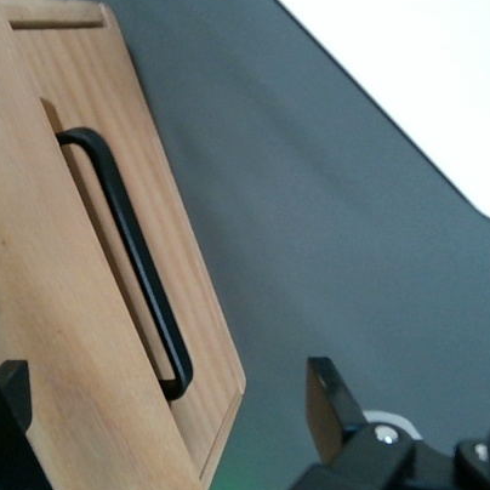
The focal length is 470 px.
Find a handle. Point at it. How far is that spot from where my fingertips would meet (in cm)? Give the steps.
Where the fingertips would meet: pixel (164, 366), depth: about 15.5 cm
Handle: pixel (86, 138), depth: about 23.7 cm
Forward = object depth - fingertip depth = 23.7 - 15.5 = 8.2 cm
Right of the fingertips: about -4.5 cm
Down from the fingertips: about -8.7 cm
Straight-line distance = sqrt(forward^2 + right^2 + down^2) = sqrt(8.2^2 + (-4.5)^2 + (-8.7)^2) = 12.8 cm
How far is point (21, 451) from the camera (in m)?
0.105
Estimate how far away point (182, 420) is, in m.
0.315
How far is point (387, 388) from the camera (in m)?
0.372
